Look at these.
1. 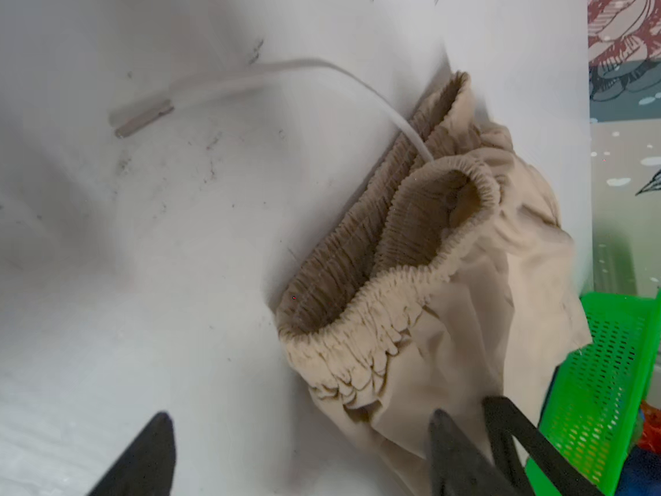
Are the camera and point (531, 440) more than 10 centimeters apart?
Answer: yes
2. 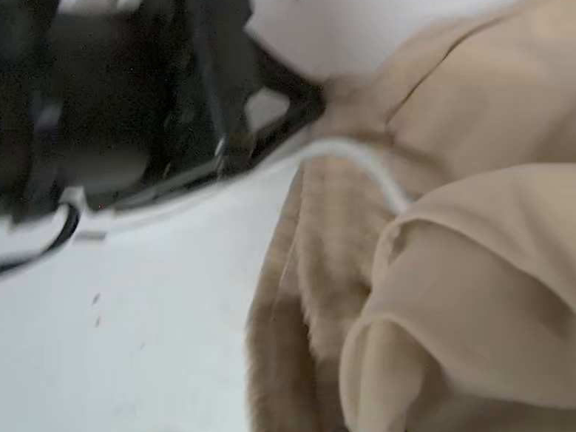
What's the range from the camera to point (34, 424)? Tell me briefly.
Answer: About 28.0 centimeters from the camera.
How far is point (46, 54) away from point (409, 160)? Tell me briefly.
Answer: About 14.8 centimeters.
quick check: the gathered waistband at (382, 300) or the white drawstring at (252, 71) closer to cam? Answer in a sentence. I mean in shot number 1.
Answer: The white drawstring is in front.
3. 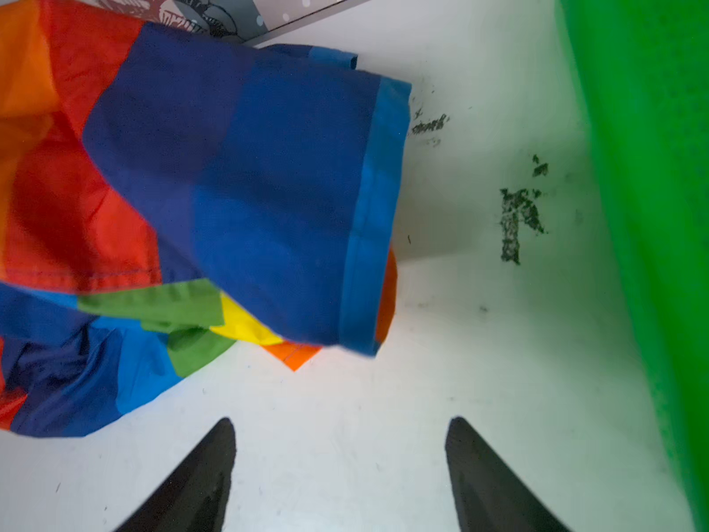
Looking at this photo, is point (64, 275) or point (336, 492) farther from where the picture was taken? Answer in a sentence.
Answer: Point (336, 492) is the more distant one.
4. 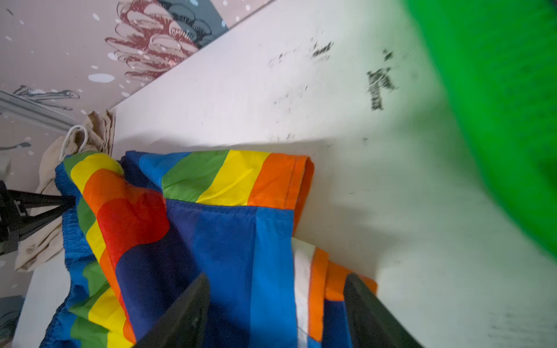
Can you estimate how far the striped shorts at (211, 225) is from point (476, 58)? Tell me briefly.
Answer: roughly 27.5 centimeters
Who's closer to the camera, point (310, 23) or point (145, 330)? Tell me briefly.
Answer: Point (145, 330), I think.
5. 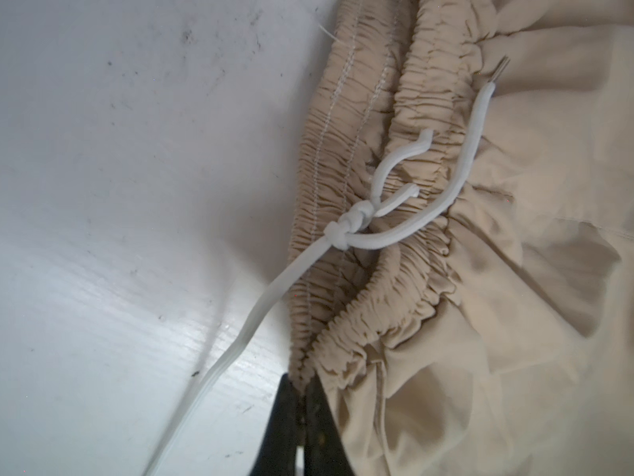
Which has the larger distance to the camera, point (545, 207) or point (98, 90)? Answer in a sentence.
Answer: It would be point (545, 207).
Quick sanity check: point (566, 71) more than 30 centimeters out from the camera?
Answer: no
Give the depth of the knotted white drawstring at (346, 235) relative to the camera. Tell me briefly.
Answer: Maybe 11.9 centimeters.
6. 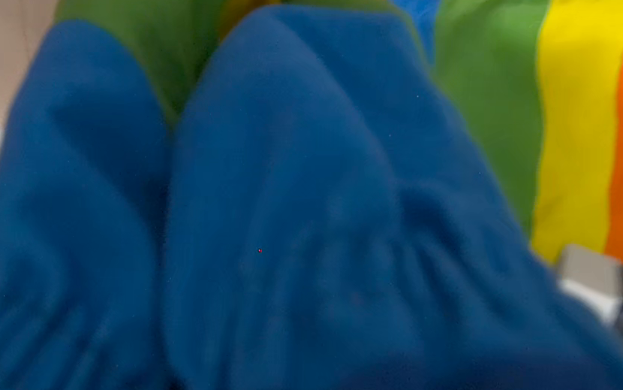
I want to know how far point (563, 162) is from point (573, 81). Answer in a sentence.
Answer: I'd say 4.5 centimeters.
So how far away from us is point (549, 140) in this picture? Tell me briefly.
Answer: Looks like 31.2 centimeters.
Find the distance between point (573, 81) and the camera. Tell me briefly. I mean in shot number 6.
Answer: Around 30.8 centimeters.
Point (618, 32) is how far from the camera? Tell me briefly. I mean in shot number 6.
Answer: Looks like 30.8 centimeters.
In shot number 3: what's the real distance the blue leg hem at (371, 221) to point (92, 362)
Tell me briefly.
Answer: Around 29.3 centimeters, point to point.
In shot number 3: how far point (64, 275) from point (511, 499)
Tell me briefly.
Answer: Roughly 19.4 centimeters in a straight line.
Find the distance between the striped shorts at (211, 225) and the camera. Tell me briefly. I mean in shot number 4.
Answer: Somewhere near 19.7 centimeters.
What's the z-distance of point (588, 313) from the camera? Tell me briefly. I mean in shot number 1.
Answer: About 66.1 centimeters.
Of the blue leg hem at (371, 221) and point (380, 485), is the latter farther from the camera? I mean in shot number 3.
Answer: yes
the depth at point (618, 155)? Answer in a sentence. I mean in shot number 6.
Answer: The camera is 33.1 centimeters from point (618, 155).
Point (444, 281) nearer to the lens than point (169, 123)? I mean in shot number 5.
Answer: no
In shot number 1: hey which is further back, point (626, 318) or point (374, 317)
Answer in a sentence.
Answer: Point (626, 318) lies farther out.
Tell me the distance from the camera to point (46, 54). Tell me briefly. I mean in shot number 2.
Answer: Approximately 14.9 centimeters.
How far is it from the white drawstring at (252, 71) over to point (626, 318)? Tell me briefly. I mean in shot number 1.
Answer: About 69.3 centimeters apart.
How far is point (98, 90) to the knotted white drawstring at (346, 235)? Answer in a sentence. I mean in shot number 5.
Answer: My estimate is 11.4 centimeters.
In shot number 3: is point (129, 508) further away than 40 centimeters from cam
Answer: no
